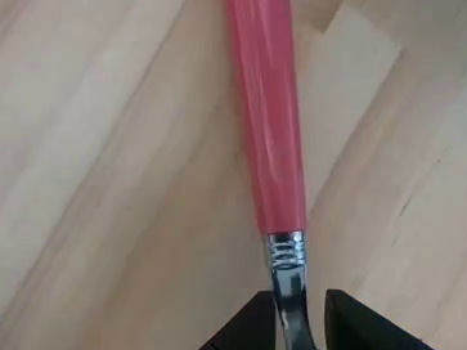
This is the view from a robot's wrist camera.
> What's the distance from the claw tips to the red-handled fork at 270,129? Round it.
0.05m
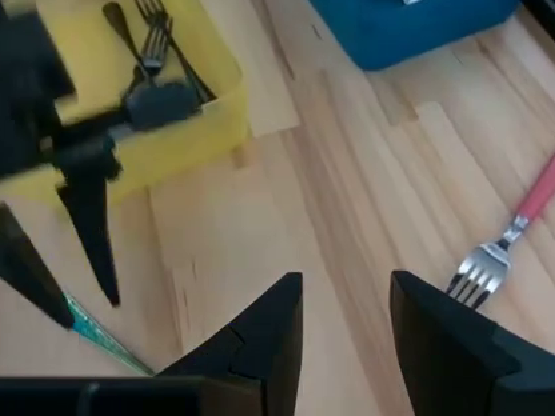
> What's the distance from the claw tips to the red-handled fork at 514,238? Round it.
0.23m
